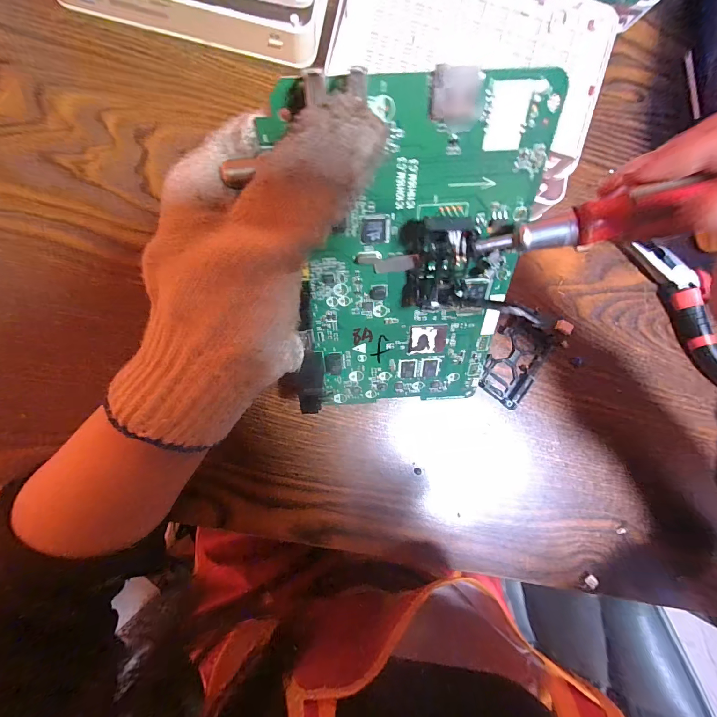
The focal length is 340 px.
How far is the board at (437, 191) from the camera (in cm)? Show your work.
Edges: (455, 66), (403, 398)
Physical size ≈ 15.8 cm
Size in the image = √((455 − 403)² + (398 − 66)²) = 336 px
Depth = focal length × physical size / size in the image = 340 × 15.8 / 336 = 16.0 cm
